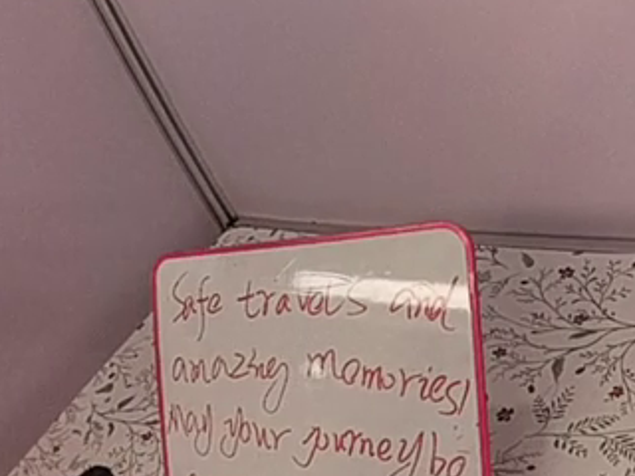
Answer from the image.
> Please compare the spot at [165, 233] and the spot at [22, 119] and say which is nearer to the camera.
the spot at [22, 119]
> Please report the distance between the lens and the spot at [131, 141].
1060 mm
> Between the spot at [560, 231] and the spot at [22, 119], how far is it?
754 mm
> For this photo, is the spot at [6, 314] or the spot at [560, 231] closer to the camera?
the spot at [560, 231]
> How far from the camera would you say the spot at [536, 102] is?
674 mm
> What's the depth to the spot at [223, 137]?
1051 mm
